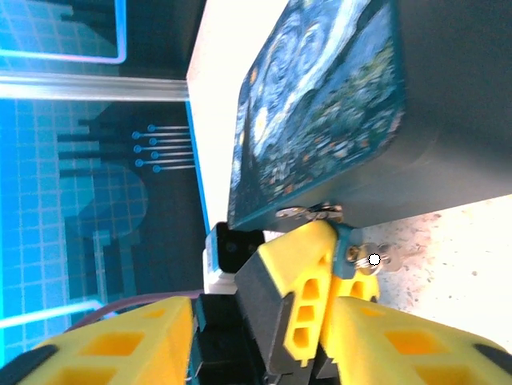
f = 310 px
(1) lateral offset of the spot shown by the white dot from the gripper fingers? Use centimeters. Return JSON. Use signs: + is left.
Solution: {"left_cm": -5.2}
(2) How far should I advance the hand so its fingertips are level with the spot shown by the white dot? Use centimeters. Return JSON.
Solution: {"estimate_cm": 4.7}
